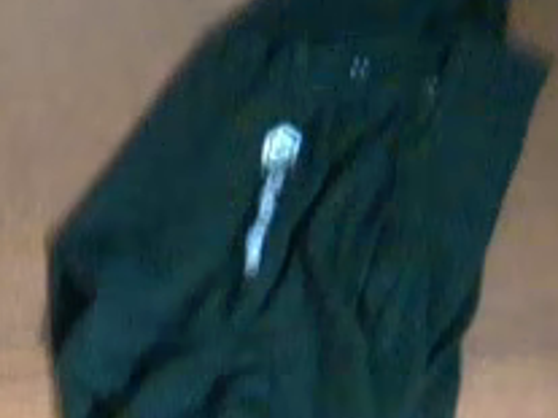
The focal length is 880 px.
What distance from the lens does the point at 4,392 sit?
47.9 cm

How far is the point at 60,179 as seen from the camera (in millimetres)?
525

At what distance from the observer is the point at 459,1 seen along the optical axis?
600 mm

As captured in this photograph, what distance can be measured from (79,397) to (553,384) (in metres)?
0.273

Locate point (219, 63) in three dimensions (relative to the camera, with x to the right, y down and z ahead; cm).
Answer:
(-3.9, -9.1, 56.1)

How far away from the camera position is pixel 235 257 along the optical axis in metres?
0.524

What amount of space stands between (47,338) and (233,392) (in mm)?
111

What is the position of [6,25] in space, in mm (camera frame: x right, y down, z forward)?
(-174, -120, 548)

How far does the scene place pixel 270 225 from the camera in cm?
52.6

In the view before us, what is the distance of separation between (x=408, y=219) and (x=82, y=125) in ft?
0.661

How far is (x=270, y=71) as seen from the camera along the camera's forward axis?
1.840 feet

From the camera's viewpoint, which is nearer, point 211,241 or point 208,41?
point 211,241

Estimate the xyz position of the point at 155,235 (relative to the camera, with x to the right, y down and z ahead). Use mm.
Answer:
(-73, 16, 518)

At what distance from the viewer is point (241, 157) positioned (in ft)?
1.796

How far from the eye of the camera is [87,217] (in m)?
0.516

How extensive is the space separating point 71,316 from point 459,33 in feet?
0.974

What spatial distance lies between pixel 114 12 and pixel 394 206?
0.213m

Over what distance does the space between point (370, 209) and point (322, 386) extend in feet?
0.356

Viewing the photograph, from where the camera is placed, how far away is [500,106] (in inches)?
22.95
